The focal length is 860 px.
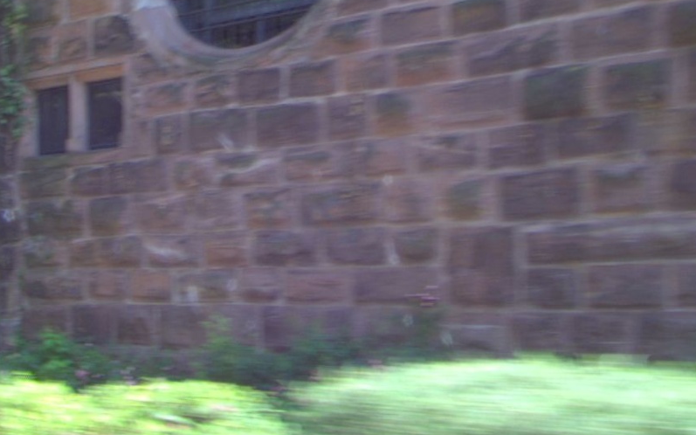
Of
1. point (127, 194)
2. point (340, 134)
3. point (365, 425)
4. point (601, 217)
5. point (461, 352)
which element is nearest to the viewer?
point (365, 425)

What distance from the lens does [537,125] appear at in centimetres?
740

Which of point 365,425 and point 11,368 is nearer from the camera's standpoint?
point 365,425

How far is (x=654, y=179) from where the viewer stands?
271 inches

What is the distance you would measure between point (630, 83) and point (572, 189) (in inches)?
35.8

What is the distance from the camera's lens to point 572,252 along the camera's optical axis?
711 centimetres

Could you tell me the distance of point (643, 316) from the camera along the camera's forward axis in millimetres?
6887

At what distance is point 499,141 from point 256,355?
2.95m

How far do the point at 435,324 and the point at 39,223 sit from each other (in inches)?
208

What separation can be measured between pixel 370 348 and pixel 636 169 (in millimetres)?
2658

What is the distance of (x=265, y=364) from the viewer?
7.62 meters

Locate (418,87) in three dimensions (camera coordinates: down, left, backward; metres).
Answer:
(-1.13, -0.64, -7.97)

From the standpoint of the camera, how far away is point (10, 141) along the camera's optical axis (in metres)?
10.4

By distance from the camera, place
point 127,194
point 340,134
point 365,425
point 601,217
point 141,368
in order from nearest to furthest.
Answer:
point 365,425, point 601,217, point 340,134, point 141,368, point 127,194

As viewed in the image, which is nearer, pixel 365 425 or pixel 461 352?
pixel 365 425

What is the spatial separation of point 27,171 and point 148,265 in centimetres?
229

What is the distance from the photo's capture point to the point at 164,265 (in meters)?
9.34

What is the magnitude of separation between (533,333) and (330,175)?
2.43m

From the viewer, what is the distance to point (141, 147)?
31.4 ft

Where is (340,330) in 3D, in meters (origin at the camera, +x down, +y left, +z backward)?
(1.05, 0.07, -8.17)

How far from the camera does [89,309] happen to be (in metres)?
9.87

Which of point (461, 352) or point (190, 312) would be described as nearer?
point (461, 352)

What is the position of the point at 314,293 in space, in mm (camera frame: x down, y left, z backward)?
(716, 325, -8351)
